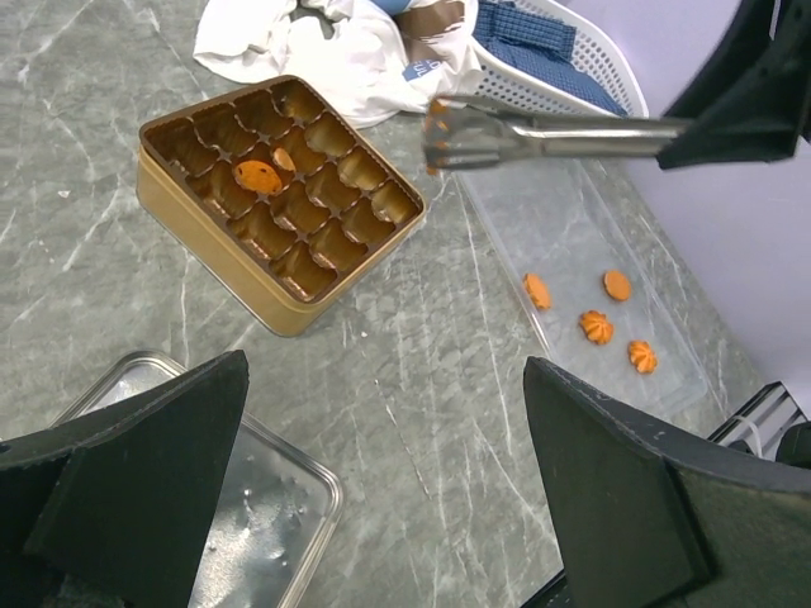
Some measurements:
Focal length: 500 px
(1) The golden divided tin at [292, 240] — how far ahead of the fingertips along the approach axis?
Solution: 20.5 cm
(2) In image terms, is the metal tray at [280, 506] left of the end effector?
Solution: Yes
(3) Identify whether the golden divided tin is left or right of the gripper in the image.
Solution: Left
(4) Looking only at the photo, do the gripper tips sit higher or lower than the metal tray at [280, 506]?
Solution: Higher
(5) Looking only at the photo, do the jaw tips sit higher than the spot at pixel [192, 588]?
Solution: Yes
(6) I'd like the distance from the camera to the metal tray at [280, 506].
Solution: 34.5 cm
